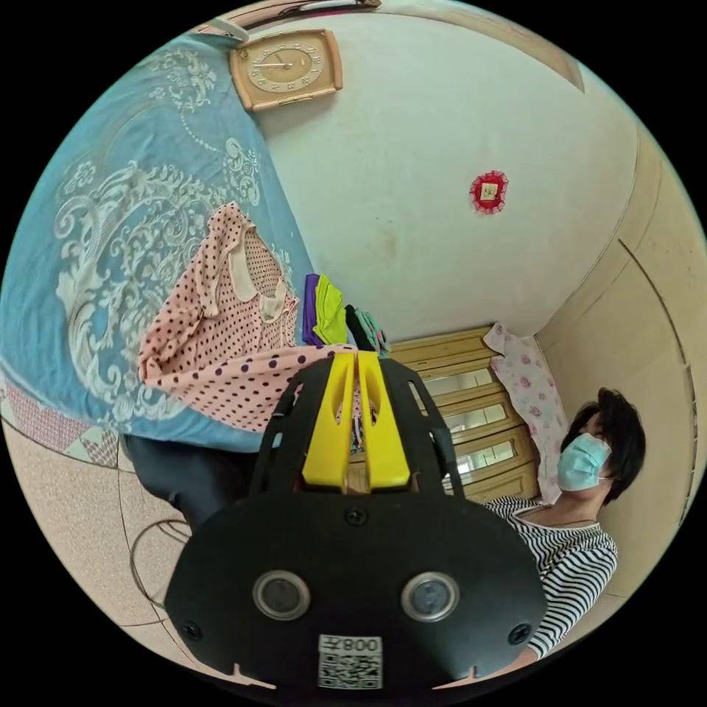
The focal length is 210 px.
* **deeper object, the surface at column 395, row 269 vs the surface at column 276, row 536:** The surface at column 395, row 269.
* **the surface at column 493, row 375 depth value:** 2.08 m.
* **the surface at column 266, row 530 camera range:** 0.04 m.
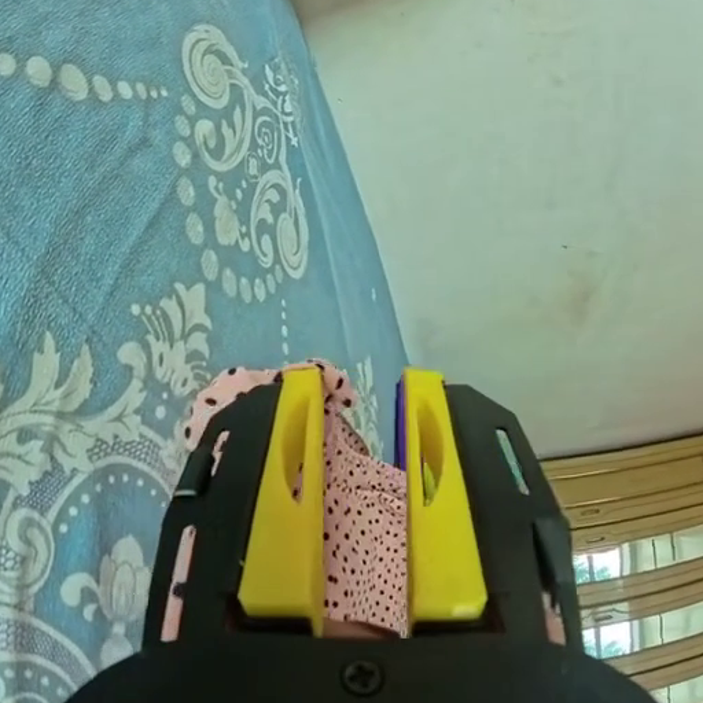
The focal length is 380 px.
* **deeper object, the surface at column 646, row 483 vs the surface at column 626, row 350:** The surface at column 646, row 483.
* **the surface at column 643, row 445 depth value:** 1.86 m.
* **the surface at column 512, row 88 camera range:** 0.59 m.
